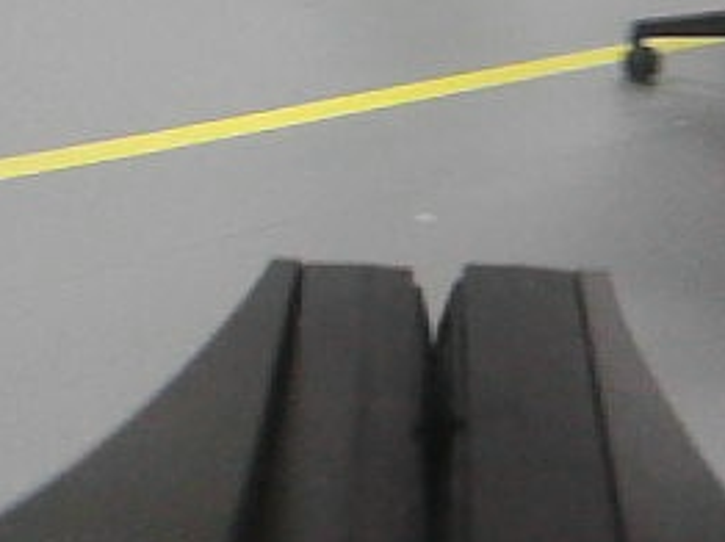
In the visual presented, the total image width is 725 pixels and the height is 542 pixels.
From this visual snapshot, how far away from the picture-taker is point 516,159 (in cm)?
199.4

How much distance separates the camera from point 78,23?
7.606 ft

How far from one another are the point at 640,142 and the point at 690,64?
32.3 centimetres

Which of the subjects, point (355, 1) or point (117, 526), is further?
point (355, 1)

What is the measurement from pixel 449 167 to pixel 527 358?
1.86 m

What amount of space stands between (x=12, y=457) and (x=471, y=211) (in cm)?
71.1

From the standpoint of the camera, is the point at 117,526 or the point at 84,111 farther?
the point at 84,111

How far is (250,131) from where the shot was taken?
201.9 cm

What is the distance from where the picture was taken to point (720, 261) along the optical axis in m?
1.79

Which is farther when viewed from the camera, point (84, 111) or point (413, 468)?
point (84, 111)

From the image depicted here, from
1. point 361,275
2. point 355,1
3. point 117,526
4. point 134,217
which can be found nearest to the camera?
point 117,526

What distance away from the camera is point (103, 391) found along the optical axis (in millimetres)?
1517

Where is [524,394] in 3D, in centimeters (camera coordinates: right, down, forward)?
(1.2, 0.9, 10.3)

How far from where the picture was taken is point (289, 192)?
187.7 centimetres

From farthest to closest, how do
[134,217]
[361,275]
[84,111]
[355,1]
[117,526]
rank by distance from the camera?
1. [355,1]
2. [84,111]
3. [134,217]
4. [361,275]
5. [117,526]

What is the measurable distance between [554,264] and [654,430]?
1.68m

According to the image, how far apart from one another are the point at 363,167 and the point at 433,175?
0.10m

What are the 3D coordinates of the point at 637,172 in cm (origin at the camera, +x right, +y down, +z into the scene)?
(40.2, -14.2, 197.2)

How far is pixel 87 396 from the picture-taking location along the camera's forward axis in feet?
4.94

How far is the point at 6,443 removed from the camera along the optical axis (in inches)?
56.82

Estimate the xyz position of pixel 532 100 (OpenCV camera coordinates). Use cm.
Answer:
(27.3, -27.1, 215.7)

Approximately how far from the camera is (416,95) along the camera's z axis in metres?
2.14

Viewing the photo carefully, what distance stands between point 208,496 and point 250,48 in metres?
2.22
